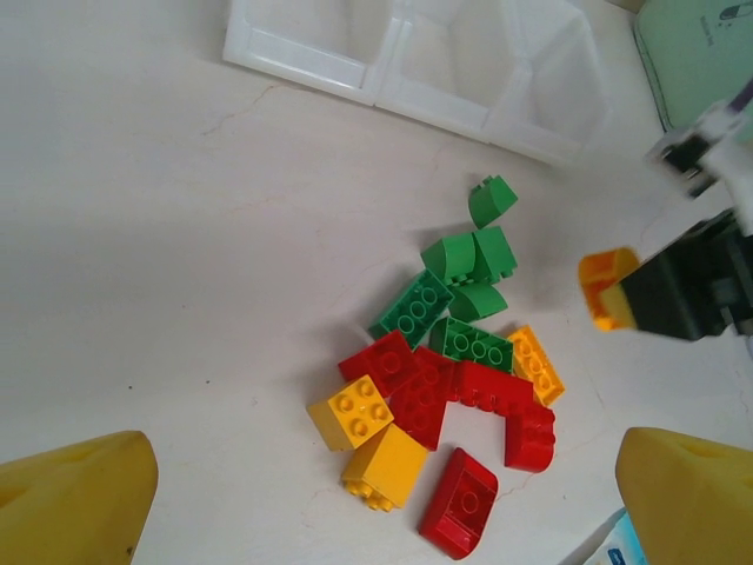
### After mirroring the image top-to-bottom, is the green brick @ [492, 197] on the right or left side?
right

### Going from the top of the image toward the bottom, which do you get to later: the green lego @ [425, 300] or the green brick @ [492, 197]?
the green lego

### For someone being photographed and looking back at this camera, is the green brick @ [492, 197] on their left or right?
left

